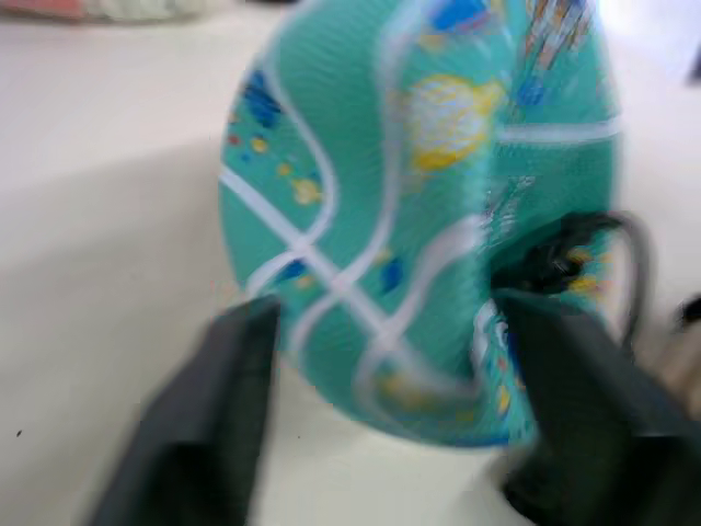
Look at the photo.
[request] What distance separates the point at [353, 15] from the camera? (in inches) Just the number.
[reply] 3.6
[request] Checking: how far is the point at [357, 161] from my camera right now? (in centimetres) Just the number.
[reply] 9.5
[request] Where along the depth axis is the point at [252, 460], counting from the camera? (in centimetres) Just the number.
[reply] 7.1
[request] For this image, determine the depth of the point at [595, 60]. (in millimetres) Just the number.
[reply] 139
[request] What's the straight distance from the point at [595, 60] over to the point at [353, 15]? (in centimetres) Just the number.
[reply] 9.4
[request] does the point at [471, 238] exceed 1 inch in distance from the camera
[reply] yes
